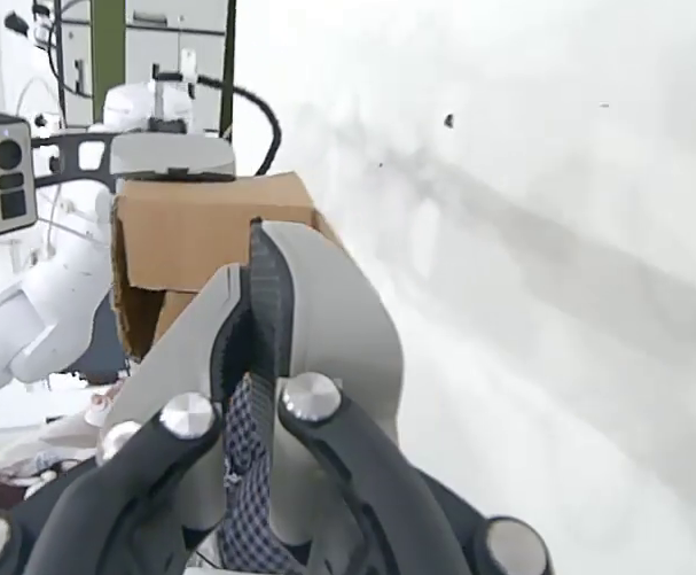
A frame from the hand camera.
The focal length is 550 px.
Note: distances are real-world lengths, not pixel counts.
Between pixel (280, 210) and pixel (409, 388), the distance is 22.2 cm.
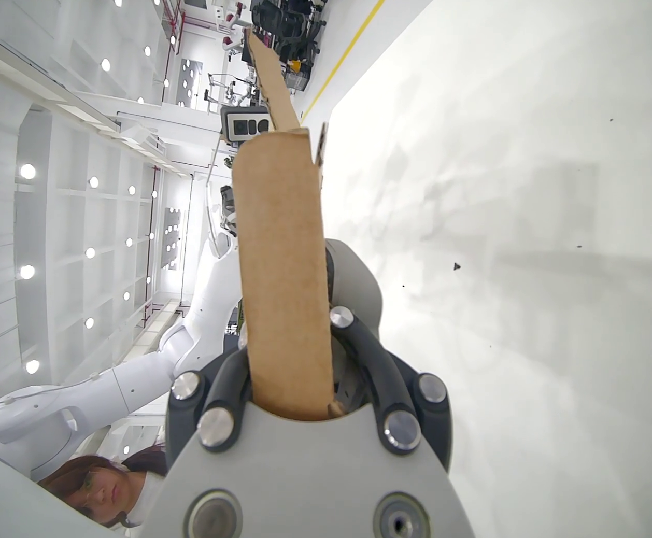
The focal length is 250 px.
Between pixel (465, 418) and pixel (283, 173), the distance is 26.6 cm.
